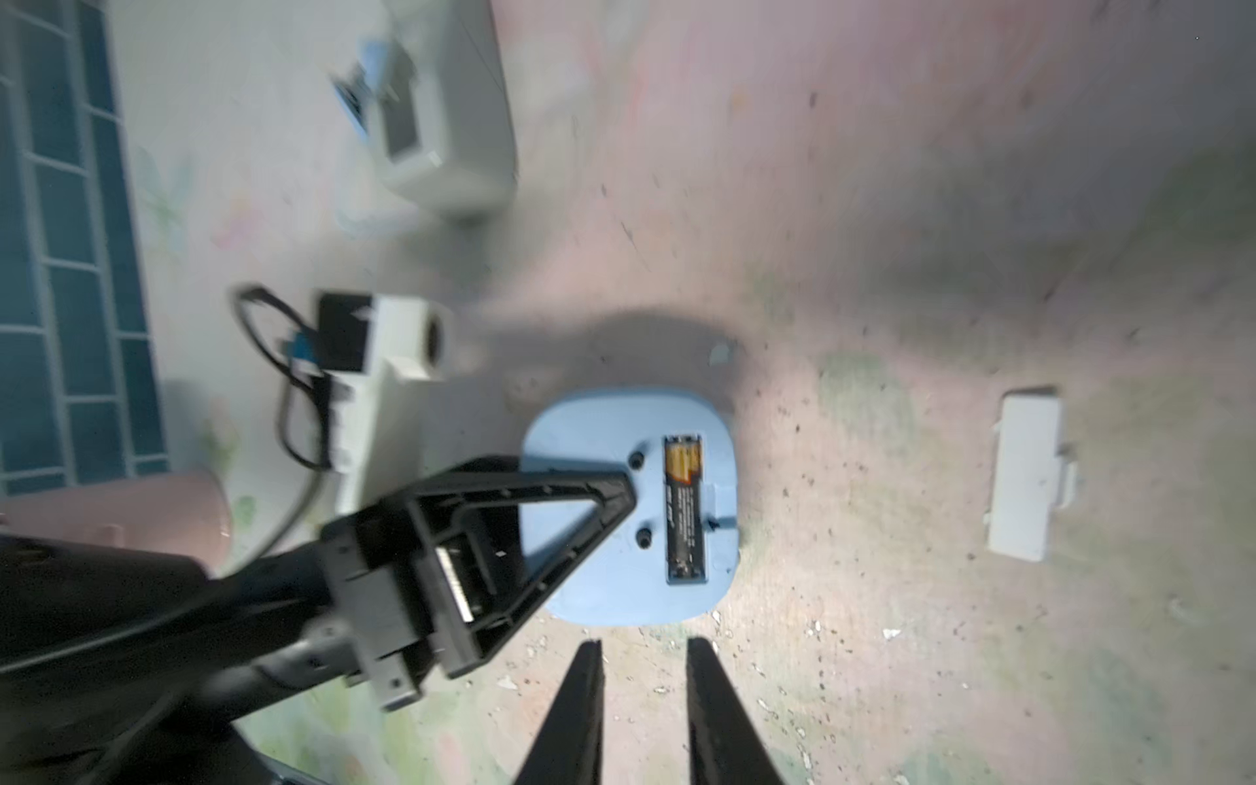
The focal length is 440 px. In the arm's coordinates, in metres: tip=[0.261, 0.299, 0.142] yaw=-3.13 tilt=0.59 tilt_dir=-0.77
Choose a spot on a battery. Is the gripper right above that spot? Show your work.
Battery: at (682, 448)
Spot straight below the gripper: (735, 527)
Gap right in the image ≈ -0.020 m
Gap up in the image ≈ 0.030 m
Image right, in the arm's axes = (cos(yaw), sin(yaw)) = (cos(-3.13), sin(-3.13)) = (-1.000, -0.012)
Image up, in the arm's axes = (-sin(yaw), cos(yaw)) = (0.012, -1.000)
Move = gap right × image right + gap up × image up = -0.020 × (-1.000, -0.012) + 0.030 × (0.012, -1.000) = (0.020, -0.030) m
Goal = tip + move = (0.261, 0.299) + (0.020, -0.030) = (0.281, 0.269) m
Length of the move = √(0.020² + (-0.030)²) = 0.036 m
Lined up (within 0.02 m)? 0.036 ≥ 0.02, so no
